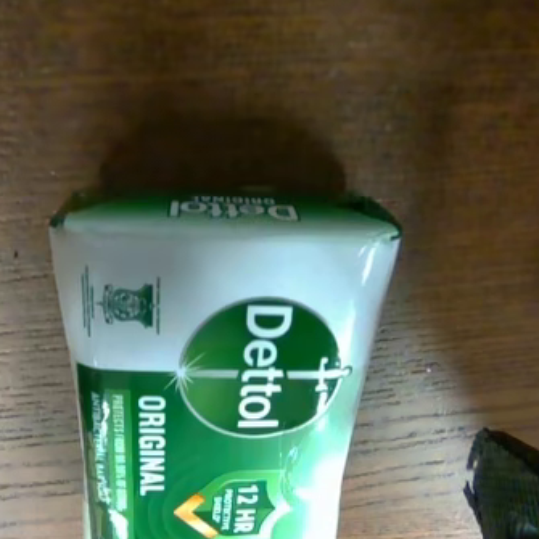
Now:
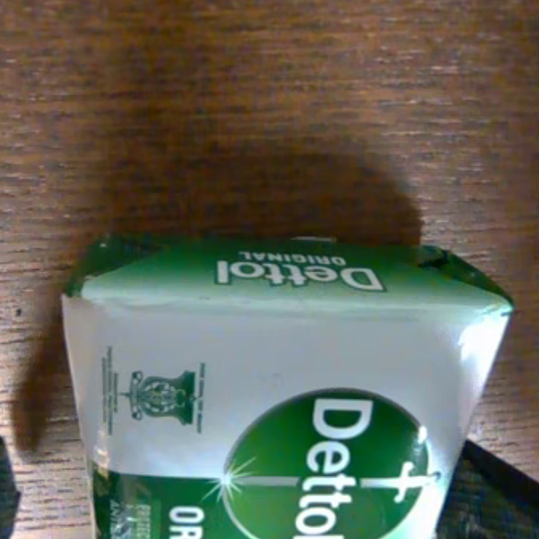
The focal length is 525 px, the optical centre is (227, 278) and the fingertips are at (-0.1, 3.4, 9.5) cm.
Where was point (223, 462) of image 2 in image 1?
[178, 358]
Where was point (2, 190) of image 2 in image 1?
out of view
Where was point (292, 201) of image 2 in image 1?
[237, 158]
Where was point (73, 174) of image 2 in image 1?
[57, 138]
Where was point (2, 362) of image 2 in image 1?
[2, 299]
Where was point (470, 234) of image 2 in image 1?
[386, 183]
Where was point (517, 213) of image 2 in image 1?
[423, 165]
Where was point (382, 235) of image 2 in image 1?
[313, 184]
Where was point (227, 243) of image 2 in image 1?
[182, 190]
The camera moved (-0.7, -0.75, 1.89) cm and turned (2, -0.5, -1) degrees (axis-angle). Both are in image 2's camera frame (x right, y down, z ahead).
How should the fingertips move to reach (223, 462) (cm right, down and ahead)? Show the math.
In image 1: (178, 358)
Lens distortion: small
Without the rotation = (178, 358) rotated by (-2, 0.5, 1) degrees = (181, 376)
Disparity in y = 376 - 462 = -86 px
Pixels from centre = 376 - 278 = 98 px
Depth = (focal length × move down - pixels from centre × move ahead) / disparity = (525 × (-0.75) - 98 × 1.89) / (-86) = (-393.75 - 185.22) / (-86) = -578.97 / (-86) = 6.7 cm
Right of the camera = (x - centre x) × depth / focal length = (223 - 227) × 6.7 / 525 = -0.1 cm
Down from the camera = (y - centre y) × depth / focal length = (462 - 278) × 6.7 / 525 = 2.3 cm
From the fingertips = (right, down, depth) - fingertips = (-0.1, 2.3, 6.7) - (-0.1, 3.4, 9.5) = (0.0, -1.1, -2.8) cm
Between the fingers? no
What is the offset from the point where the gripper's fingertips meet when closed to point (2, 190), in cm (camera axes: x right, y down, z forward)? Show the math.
In image 1: out of view, so can't triangulate
Estimated depth ≈ 8.1 cm
Right of the camera = (x - centre x) × depth / focal length = (2 - 227) × 8.1 / 525 = -3.5 cm
Down from the camera = (y - centre y) × depth / focal length = (190 - 278) × 8.1 / 525 = -1.4 cm
From the fingertips = (right, down, depth) - fingertips = (-3.5, -1.4, 8.1) - (-0.1, 3.4, 9.5) = (-3.4, -4.8, -1.4) cm
Between the fingers? no
